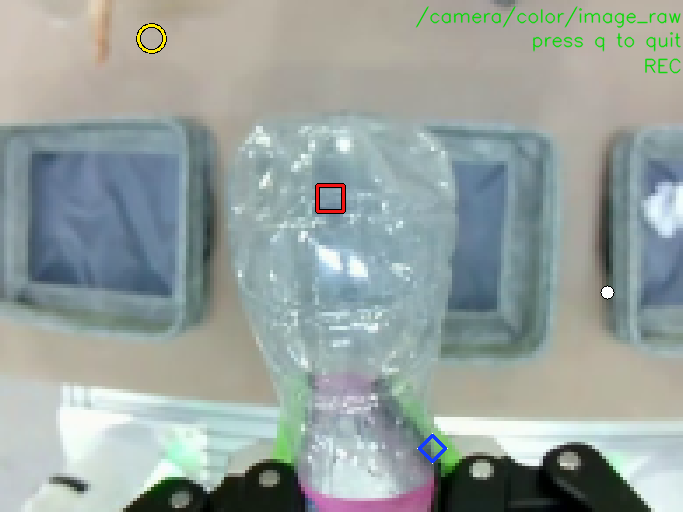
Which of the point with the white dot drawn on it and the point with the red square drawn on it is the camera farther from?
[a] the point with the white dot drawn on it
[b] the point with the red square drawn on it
a
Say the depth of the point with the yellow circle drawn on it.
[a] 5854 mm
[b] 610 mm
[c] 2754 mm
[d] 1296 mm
b
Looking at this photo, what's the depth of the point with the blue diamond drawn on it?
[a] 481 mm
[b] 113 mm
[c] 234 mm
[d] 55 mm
b
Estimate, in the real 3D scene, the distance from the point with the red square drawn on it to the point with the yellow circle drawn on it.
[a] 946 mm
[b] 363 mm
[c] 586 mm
c
